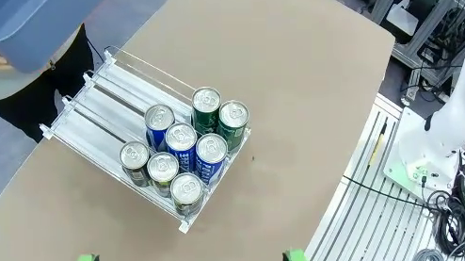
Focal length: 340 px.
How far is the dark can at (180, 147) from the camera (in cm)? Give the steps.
True span ≈ 4.3 cm
Opposite edges: (168, 147), (194, 147)
Span in pixels = 194 - 168 = 26 px
Distance from the camera = focal length · true span / span in pixels = 340 · 4.3 / 26 = 56.2 cm
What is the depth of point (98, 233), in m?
0.634
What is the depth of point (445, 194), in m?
0.767
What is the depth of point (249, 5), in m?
0.843
